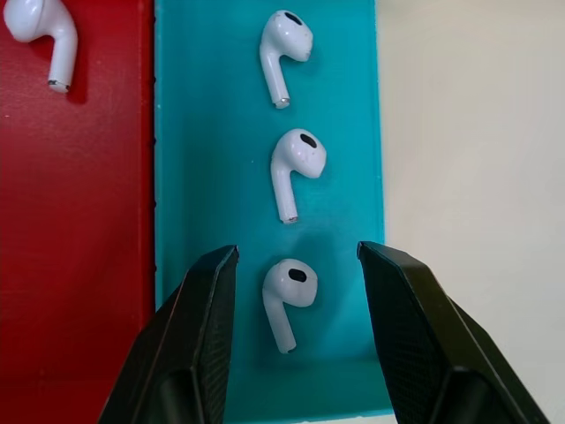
Operator: depth from camera for the earbud at (287,297)
Robot: 119 millimetres
Operator: Depth to the spot at (240,196), please.
Robot: 127 millimetres
Operator: How far does the earbud at (287,297) sit from the spot at (194,162)?
Robot: 57 millimetres
Operator: how far away is the spot at (240,196) from the spot at (401,92)
Robot: 81 millimetres
